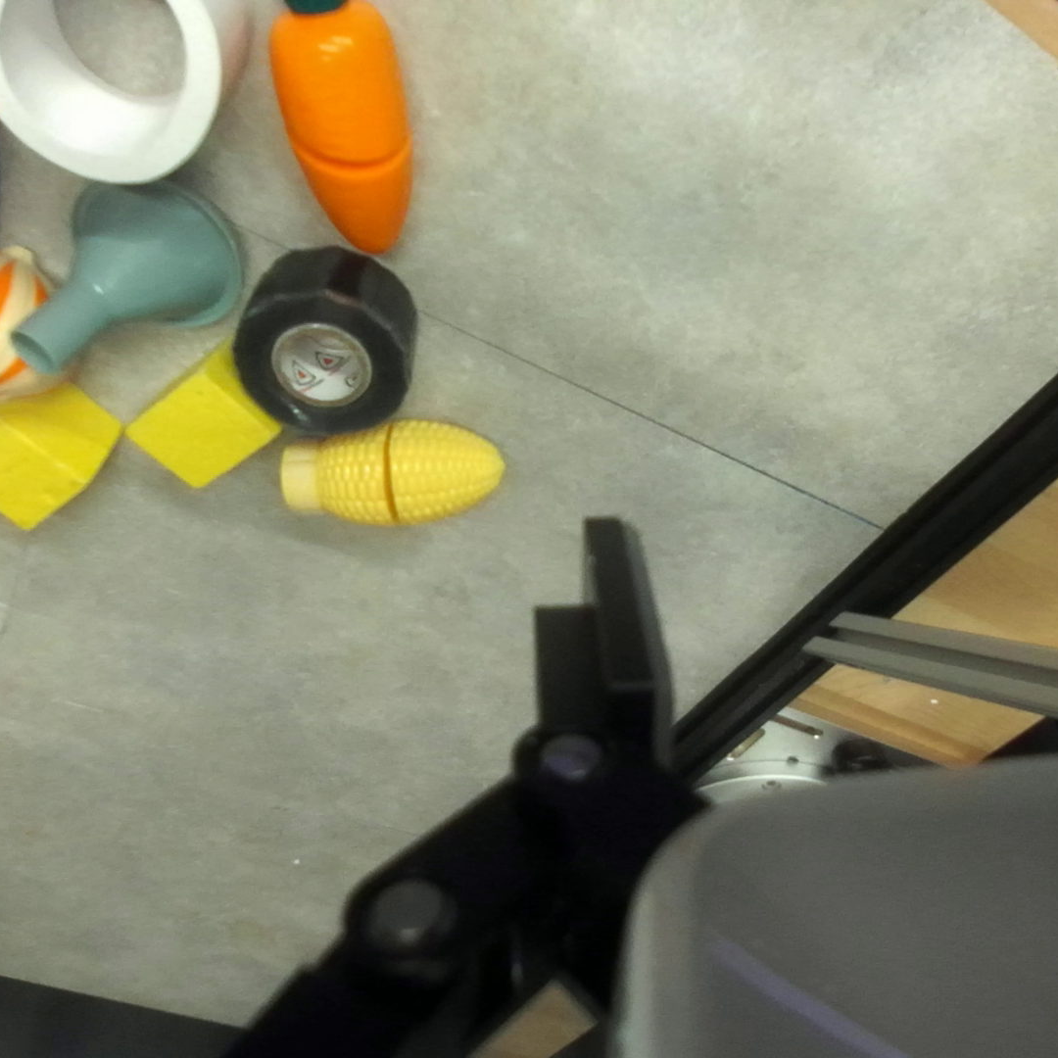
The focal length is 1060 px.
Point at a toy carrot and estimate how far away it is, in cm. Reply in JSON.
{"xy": [335, 57], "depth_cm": 27.0}
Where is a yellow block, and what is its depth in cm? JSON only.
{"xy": [22, 456], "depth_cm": 36.7}
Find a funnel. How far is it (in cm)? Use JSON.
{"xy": [153, 236], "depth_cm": 31.9}
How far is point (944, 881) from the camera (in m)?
0.07
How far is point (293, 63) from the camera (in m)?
0.27
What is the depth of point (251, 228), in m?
0.33
